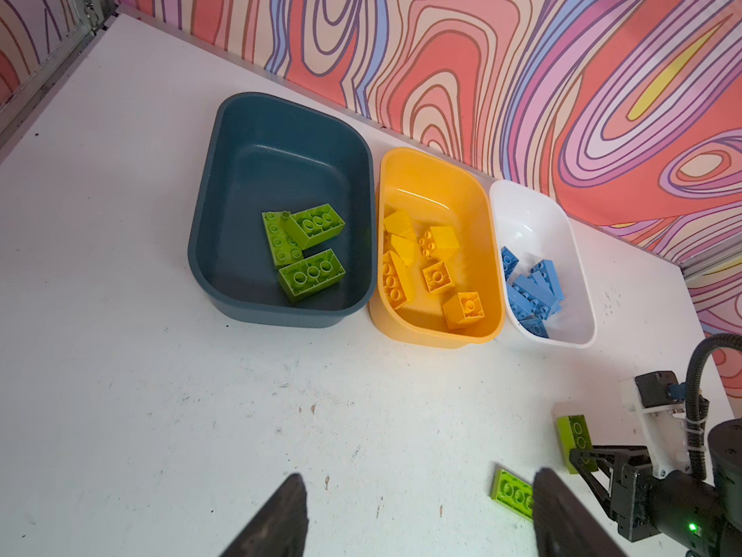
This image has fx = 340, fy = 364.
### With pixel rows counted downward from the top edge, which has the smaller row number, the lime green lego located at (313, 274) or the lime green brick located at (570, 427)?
The lime green lego

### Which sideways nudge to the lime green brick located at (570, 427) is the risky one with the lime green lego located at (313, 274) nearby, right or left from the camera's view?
Left

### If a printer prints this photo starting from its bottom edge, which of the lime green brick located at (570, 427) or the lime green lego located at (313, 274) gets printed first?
The lime green brick

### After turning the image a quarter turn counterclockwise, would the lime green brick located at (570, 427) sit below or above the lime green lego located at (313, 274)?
Above

